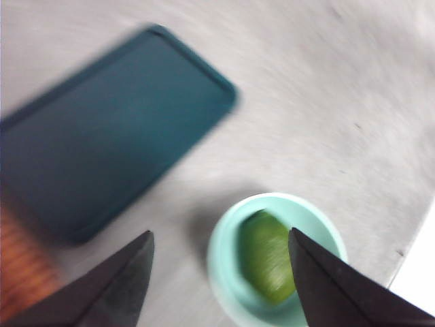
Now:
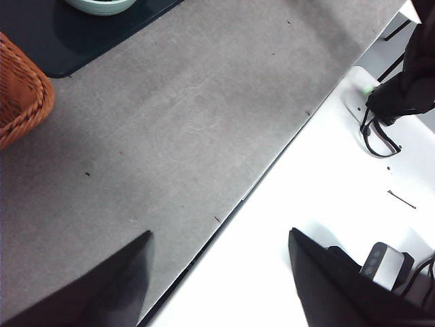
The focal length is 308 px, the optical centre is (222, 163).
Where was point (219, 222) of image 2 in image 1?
out of view
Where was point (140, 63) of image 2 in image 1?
[173, 210]
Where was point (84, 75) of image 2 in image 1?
[105, 240]
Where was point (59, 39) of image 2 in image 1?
[77, 196]
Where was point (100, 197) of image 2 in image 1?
out of view
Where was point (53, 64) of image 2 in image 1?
[68, 231]
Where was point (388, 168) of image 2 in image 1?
out of view
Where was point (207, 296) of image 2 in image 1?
out of view
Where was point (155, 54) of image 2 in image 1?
[192, 196]
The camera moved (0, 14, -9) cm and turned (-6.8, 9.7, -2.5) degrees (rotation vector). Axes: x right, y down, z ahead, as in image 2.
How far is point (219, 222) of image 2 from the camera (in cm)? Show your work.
In image 1: out of view, so can't triangulate
Depth: about 38.0 cm
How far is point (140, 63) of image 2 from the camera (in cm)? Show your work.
In image 1: (173, 210)
Lens distortion: small
Without the rotation = (173, 210) rotated by (6.8, -9.7, 2.5) degrees = (117, 171)
Parallax in y = 171 - 63 = 108 px
Pixels from centre = 171 - 163 = 8 px
Depth = (focal length * move down - pixels from centre * move ahead) / parallax = (308 * 14 - 8 * (-9)) / 108 = (4312 - (-72)) / 108 = 4384 / 108 = 40.6 cm
